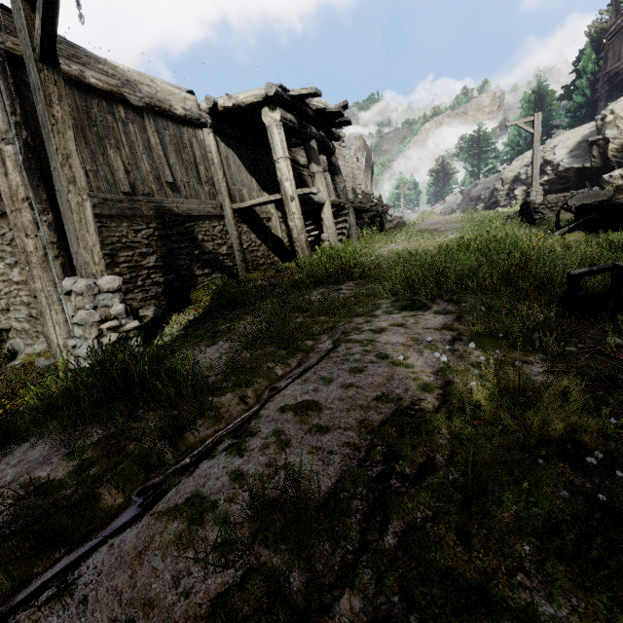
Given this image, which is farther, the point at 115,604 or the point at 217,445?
the point at 217,445

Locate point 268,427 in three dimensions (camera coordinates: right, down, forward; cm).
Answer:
(-31, 83, 223)

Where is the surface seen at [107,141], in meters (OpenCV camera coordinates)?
(-4.09, -3.41, 6.25)

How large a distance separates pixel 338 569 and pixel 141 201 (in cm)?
750

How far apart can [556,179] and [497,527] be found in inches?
982

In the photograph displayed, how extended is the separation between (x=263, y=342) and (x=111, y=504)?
2292mm

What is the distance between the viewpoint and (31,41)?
12.3 feet

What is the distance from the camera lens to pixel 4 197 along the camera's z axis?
4.70 metres

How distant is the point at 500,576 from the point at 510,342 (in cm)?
211

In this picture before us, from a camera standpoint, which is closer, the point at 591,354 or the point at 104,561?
the point at 104,561

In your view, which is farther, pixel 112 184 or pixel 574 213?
pixel 574 213

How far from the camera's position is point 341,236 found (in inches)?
446

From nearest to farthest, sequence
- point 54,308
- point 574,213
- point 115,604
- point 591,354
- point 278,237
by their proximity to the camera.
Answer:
1. point 115,604
2. point 591,354
3. point 54,308
4. point 574,213
5. point 278,237

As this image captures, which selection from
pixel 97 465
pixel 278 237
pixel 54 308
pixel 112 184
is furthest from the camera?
pixel 278 237

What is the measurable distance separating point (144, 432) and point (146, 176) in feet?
21.4

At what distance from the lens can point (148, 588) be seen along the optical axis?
51.4 inches

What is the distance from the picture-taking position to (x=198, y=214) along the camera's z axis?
26.7 ft

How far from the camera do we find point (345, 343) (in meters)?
3.47

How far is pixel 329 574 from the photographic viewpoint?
1.22 metres

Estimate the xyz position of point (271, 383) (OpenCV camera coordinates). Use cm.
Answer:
(-38, 66, 289)

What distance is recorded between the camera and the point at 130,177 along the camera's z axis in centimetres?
664

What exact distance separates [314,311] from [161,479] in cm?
292

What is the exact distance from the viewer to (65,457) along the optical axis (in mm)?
2289
